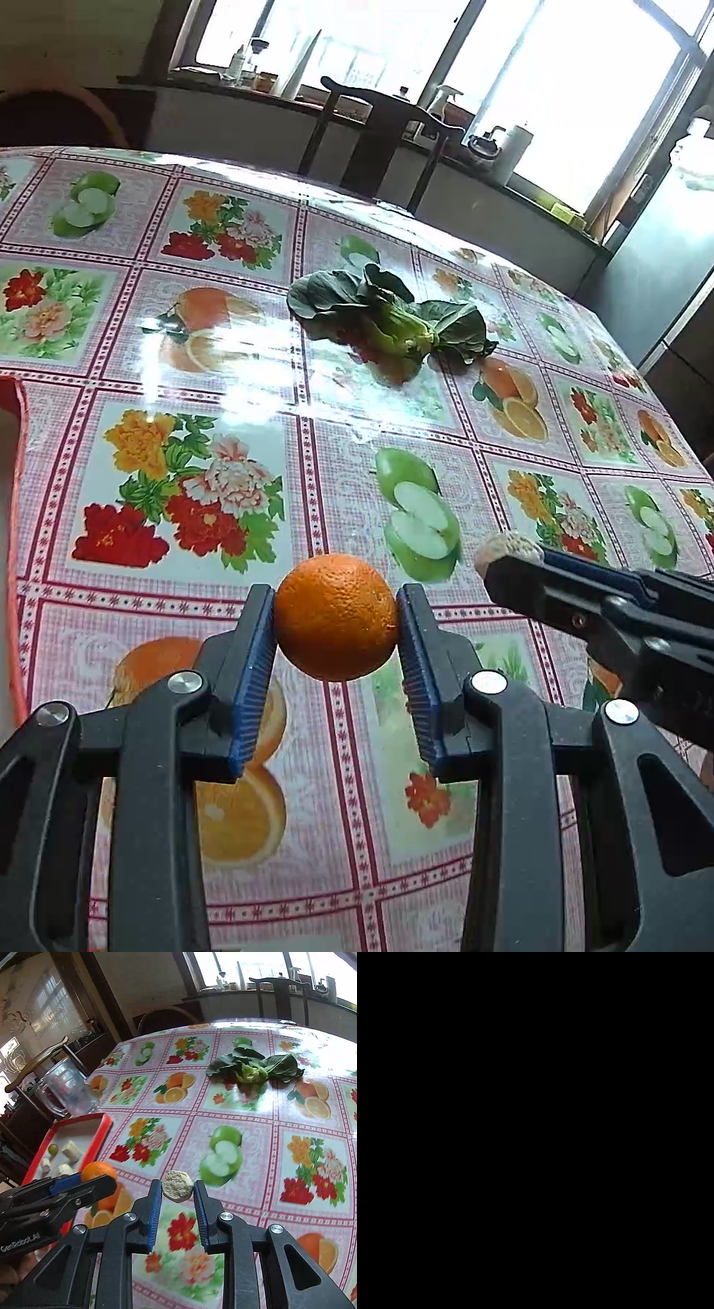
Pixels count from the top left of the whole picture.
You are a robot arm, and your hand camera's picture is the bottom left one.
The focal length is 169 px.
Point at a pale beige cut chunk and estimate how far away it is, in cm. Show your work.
Position in the image: (178, 1189)
Opposite edges: (174, 1202), (179, 1171)
Span in pixels = √((179 − 174)² + (1202 − 1171)²) = 31 px
Physical span ≈ 2.3 cm
Distance = focal length × physical span ÷ span in pixels = 169 × 2.3 ÷ 31 = 12.5 cm
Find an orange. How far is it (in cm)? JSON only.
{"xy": [98, 1170], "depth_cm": 13.9}
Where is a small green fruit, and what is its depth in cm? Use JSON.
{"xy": [53, 1149], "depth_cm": 30.9}
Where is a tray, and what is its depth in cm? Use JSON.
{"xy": [105, 1131], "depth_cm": 27.9}
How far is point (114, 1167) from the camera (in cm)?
24.2
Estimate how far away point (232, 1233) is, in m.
0.065
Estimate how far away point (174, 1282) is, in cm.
12.4
